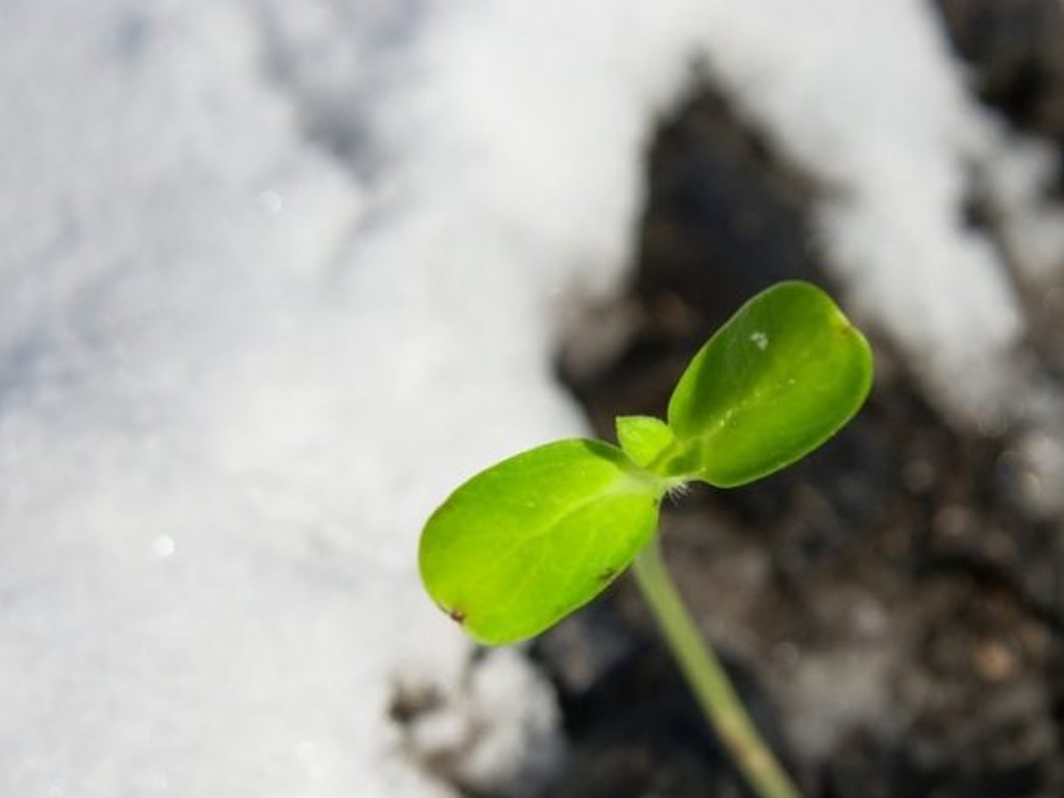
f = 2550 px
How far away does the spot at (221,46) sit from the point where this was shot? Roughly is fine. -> Estimated at 26 cm.
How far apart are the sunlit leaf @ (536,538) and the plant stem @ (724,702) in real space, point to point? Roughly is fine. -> The distance is about 4 cm.
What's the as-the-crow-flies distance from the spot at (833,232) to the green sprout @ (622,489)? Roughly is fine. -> My estimate is 10 cm.
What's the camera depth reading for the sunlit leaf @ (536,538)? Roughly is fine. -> Estimated at 19 cm.
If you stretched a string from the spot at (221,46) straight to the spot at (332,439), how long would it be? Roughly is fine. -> The distance is about 5 cm.
